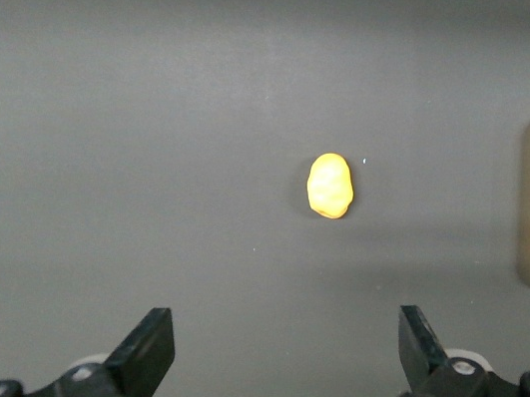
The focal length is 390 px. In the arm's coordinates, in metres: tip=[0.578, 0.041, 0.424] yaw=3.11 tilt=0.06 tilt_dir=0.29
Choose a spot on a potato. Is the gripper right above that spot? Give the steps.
Potato: at (329, 186)
Going straight down, the gripper lands at: (320, 200)
Error right in the image ≈ 0.013 m
Error up in the image ≈ 0.021 m
Image right, in the arm's axes = (cos(yaw), sin(yaw)) = (cos(3.11), sin(3.11)) = (-1.000, 0.032)
Image up, in the arm's axes = (-sin(yaw), cos(yaw)) = (-0.032, -1.000)
Move = error right × image right + error up × image up = 0.013 × (-1.000, 0.032) + 0.021 × (-0.032, -1.000) = (-0.014, -0.021) m
Goal = tip + move = (0.578, 0.041) + (-0.014, -0.021) = (0.564, 0.020) m
Length of the move = √((-0.014)² + (-0.021)²) = 0.025 m
Lined up (within 0.02 m)? 0.025 ≥ 0.02, so no
